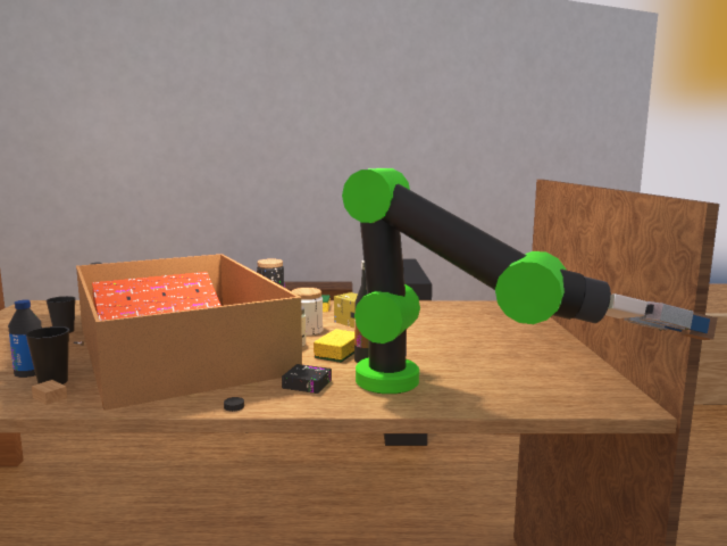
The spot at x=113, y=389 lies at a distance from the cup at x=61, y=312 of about 0.544 metres.
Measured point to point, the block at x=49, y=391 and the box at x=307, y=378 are 0.489 metres apart.
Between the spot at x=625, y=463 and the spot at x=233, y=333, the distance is 0.866 metres.
